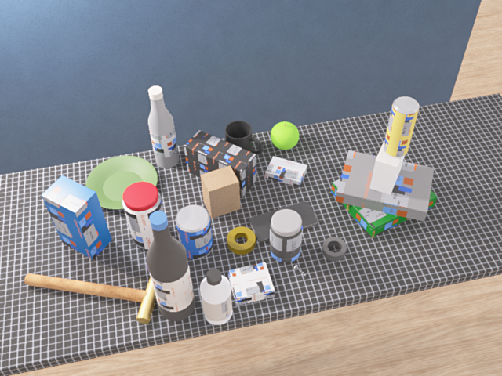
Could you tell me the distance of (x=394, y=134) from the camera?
4.061ft

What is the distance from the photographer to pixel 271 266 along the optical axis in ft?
4.279

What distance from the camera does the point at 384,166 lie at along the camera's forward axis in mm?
1284

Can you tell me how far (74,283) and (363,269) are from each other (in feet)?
2.052

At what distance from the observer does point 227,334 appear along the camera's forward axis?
2120 mm

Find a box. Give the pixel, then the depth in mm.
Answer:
(385, 171), 1295 mm

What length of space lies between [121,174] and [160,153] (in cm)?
11.6

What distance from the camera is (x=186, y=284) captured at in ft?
3.755

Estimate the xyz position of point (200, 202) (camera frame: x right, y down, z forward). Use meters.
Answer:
(-0.122, 0.035, 1.427)

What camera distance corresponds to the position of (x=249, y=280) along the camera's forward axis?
1.250 m

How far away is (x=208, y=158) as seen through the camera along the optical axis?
1.400 metres

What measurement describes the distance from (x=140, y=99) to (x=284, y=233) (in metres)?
0.704

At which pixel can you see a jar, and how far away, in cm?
(140, 210), 123.1 cm

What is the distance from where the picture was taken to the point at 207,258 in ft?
4.332

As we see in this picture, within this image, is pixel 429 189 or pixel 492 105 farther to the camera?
pixel 492 105

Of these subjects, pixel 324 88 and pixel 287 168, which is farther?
pixel 324 88

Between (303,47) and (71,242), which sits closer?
(71,242)

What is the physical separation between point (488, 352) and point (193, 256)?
1291 millimetres

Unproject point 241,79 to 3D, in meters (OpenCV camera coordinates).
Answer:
(-0.026, -0.318, 1.725)
